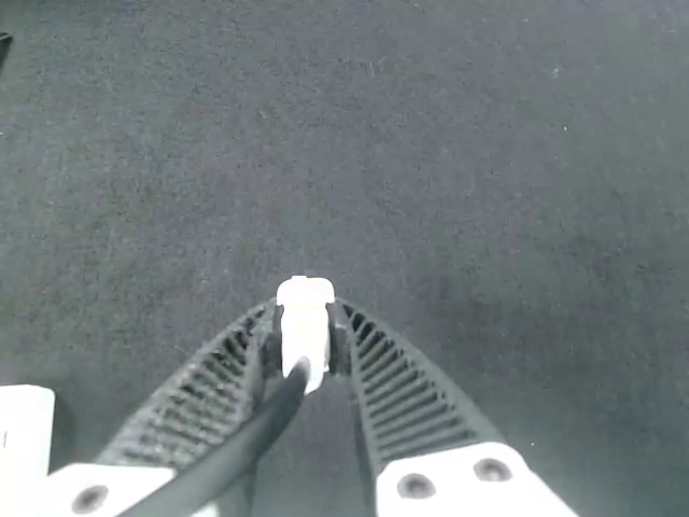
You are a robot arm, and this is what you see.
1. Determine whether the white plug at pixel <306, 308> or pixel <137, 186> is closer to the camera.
The white plug at pixel <306, 308>
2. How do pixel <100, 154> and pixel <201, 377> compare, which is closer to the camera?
Pixel <201, 377>
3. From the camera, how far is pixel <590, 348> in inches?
Roughly 8.3 inches
